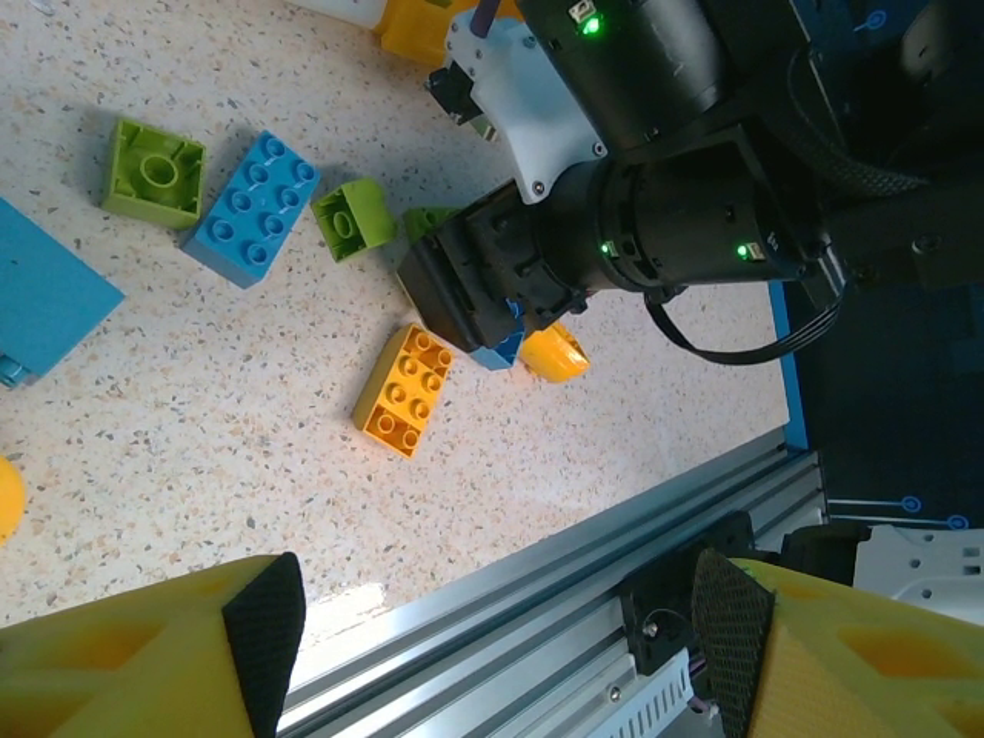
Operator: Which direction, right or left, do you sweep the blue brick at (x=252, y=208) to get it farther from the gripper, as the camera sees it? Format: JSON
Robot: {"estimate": "left"}
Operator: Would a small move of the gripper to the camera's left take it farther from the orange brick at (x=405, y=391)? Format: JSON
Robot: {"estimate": "no"}
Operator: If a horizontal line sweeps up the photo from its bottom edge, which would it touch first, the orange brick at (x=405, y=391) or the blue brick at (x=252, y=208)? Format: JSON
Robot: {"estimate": "the orange brick"}
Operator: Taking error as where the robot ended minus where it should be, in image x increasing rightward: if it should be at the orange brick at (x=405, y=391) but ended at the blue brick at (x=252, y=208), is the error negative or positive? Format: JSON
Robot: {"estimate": "negative"}
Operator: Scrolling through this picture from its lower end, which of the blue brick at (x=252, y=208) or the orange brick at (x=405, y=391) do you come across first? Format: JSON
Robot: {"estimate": "the orange brick"}
